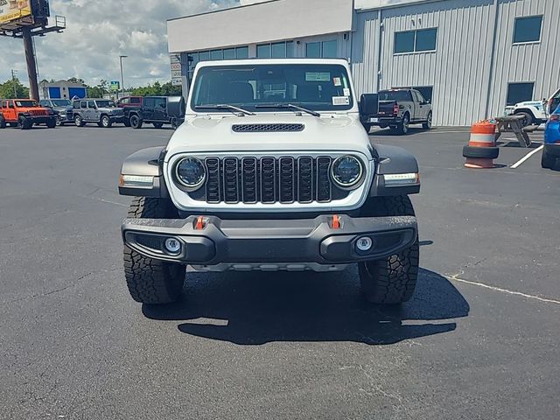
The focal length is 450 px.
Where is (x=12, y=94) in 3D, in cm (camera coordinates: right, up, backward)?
(-4639, 2012, -7756)

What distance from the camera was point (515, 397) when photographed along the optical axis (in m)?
2.56

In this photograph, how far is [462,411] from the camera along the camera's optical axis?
245 centimetres

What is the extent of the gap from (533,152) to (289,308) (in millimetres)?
12477

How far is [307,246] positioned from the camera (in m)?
2.79

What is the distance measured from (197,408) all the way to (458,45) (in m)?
25.8

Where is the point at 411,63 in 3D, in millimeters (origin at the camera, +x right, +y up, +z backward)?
(7610, 8469, -25828)

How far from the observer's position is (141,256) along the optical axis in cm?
336

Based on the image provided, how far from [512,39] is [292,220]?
24456 mm

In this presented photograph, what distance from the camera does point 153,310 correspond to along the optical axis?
12.2ft

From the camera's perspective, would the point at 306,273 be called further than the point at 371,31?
No

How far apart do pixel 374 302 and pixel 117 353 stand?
6.53ft

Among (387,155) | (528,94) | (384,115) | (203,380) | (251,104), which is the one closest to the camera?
(203,380)

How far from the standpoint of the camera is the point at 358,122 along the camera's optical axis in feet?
12.9

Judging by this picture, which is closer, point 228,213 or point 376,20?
point 228,213

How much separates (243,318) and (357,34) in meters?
27.1

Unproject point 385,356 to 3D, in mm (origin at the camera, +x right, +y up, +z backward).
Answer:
(712, -990, -3020)

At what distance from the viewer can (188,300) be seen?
154 inches

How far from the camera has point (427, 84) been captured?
25672 mm

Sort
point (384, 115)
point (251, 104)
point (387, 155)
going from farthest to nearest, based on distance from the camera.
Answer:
point (384, 115), point (251, 104), point (387, 155)

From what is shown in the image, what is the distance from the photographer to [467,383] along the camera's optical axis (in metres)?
2.70

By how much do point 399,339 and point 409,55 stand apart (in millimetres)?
25502

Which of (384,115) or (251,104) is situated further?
(384,115)
